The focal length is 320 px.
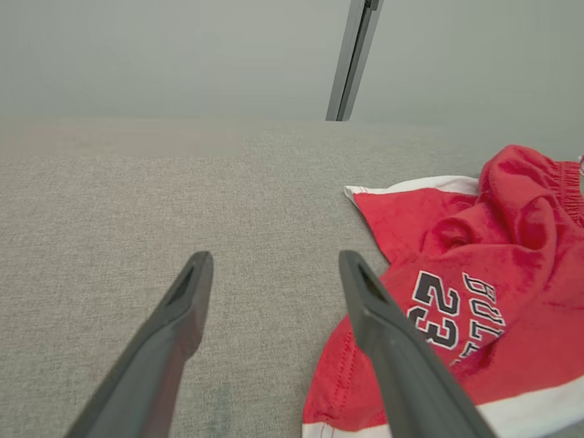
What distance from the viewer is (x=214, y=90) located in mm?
666

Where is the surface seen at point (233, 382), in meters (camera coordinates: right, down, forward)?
(-0.031, 0.089, 0.168)

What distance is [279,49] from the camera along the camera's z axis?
0.650 m

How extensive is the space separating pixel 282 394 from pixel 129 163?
256mm

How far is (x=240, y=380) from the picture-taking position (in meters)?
0.170

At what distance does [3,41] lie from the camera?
0.520 metres

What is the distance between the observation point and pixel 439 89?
0.795 meters

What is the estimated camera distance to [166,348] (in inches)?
2.72

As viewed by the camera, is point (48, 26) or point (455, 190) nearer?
point (455, 190)

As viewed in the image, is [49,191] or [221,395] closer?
[221,395]

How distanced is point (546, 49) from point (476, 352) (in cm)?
92.2

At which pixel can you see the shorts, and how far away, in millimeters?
(516, 275), 204 millimeters

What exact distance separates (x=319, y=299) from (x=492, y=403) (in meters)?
0.113

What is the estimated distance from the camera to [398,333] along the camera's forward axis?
0.071m

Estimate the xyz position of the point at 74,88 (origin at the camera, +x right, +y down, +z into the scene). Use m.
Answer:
(-0.410, -0.248, 0.595)

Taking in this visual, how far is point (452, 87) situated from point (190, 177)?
0.759 m

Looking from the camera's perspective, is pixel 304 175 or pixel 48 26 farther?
pixel 48 26

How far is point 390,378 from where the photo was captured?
6.6cm
